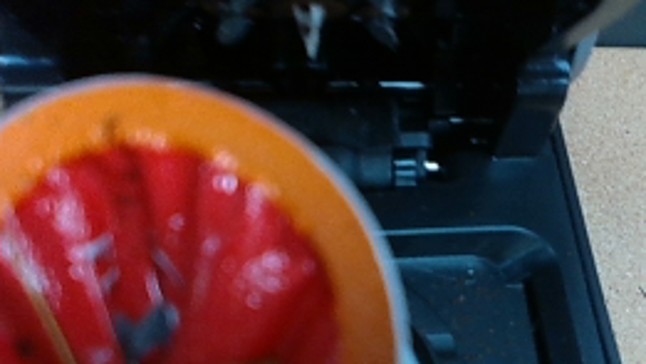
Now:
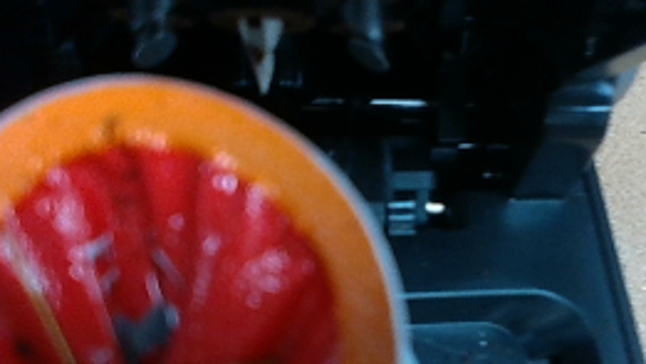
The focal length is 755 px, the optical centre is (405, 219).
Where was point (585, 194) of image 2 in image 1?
[552, 153]
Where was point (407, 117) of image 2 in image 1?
[408, 94]
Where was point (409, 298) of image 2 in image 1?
[412, 233]
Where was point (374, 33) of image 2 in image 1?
[389, 13]
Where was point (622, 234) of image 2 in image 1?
[608, 225]
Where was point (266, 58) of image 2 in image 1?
[312, 32]
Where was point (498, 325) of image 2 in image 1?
[483, 257]
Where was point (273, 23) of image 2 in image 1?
[317, 8]
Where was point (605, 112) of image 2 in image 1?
[565, 84]
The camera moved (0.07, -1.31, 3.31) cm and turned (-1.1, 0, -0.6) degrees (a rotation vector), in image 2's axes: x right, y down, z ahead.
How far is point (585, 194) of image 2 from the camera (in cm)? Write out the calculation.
In image 1: (552, 153)
Lens distortion: small
Corrected for the turn = (552, 153) rotated by (1.1, 0, 0.6) degrees = (553, 140)
Parallax in y = 140 - 194 = -54 px
Pixels from centre = 140 - 219 = -79 px
Depth = (focal length · move down - pixels from centre · move ahead) / parallax = (755 · (-1.31) - (-79) · 3.31) / (-54) = (-989.05 - (-261.49)) / (-54) = -727.56 / (-54) = 13.5 cm
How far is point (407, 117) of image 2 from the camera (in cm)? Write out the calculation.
In image 1: (408, 94)
Lens distortion: small
Corrected for the turn = (408, 94) rotated by (1.1, 0, 0.6) degrees = (409, 79)
Parallax in y = 79 - 117 = -38 px
Pixels from centre = 79 - 219 = -140 px
Depth = (focal length · move down - pixels from centre · move ahead) / parallax = (755 · (-1.31) - (-140) · 3.31) / (-38) = (-989.05 - (-463.4)) / (-38) = -525.65 / (-38) = 13.8 cm
